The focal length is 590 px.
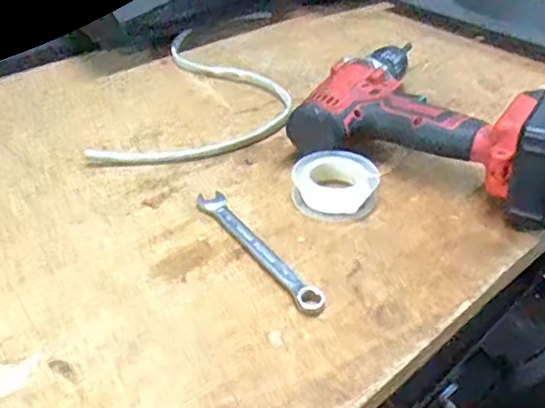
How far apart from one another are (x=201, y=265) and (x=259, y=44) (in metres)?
0.40

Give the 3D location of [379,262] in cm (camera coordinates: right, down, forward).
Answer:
(6.6, 3.7, 36.5)

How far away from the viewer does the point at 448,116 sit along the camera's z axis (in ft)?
1.41

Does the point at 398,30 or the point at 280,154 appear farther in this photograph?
the point at 398,30

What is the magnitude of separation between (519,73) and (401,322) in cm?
39.3

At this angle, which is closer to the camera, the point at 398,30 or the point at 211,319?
the point at 211,319

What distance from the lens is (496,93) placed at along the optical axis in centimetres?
56.6

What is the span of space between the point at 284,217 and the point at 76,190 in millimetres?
158

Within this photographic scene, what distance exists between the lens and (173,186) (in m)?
0.44

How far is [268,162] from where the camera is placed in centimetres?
46.6

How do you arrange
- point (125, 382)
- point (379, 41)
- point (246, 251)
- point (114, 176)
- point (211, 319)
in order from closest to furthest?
1. point (125, 382)
2. point (211, 319)
3. point (246, 251)
4. point (114, 176)
5. point (379, 41)

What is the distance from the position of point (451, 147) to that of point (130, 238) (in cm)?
23.3

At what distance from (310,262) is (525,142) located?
0.15m

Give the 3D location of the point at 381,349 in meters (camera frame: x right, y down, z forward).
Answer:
(0.058, 0.077, 0.310)

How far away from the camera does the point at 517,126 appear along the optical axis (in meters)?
0.38

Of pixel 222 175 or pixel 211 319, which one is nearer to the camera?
pixel 211 319

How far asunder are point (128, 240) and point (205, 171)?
96 millimetres

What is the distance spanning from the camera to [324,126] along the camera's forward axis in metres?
0.43

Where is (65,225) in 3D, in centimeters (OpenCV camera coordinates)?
(-14.1, 1.5, 40.0)

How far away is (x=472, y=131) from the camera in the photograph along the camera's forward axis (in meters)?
0.41

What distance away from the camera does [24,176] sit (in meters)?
0.45

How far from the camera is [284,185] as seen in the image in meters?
0.44

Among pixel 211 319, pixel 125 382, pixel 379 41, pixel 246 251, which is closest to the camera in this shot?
pixel 125 382
